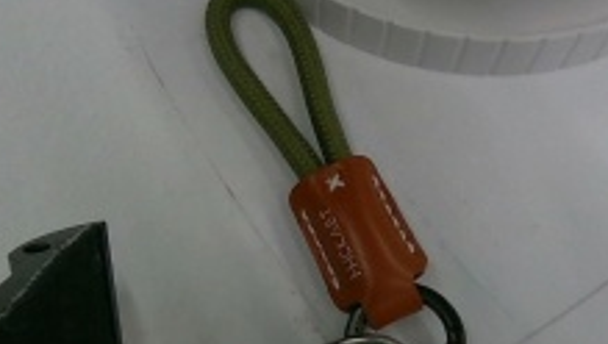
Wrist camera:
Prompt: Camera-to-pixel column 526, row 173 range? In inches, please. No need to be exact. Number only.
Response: 6

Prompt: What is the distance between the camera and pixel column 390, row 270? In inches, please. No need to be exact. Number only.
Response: 5

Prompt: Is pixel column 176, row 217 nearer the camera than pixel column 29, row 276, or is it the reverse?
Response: pixel column 29, row 276

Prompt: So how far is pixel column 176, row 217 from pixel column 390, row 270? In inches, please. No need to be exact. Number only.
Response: 2

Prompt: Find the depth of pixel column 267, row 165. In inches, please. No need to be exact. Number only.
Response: 6

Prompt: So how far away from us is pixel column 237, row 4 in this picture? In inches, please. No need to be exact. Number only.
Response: 7

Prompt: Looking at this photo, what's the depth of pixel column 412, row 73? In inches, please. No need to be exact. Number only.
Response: 7

